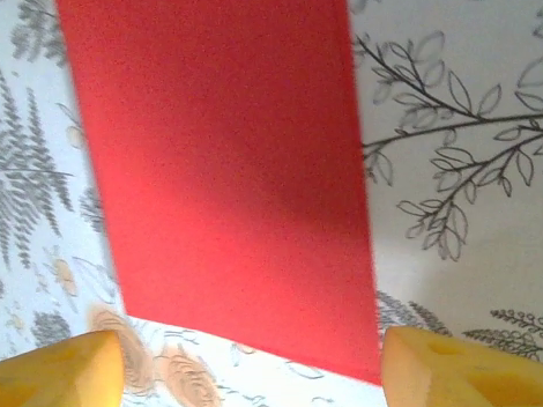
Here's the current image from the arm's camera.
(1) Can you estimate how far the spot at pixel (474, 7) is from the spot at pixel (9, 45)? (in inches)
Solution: 6.4 inches.
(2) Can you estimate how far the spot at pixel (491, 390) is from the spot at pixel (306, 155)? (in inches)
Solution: 2.3 inches.
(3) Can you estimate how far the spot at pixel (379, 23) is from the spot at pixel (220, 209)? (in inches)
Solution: 2.5 inches.
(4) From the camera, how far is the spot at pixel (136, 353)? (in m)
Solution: 0.179 metres.
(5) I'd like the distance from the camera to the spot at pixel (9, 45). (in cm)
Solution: 16.3 centimetres.
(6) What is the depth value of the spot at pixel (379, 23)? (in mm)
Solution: 86 millimetres.
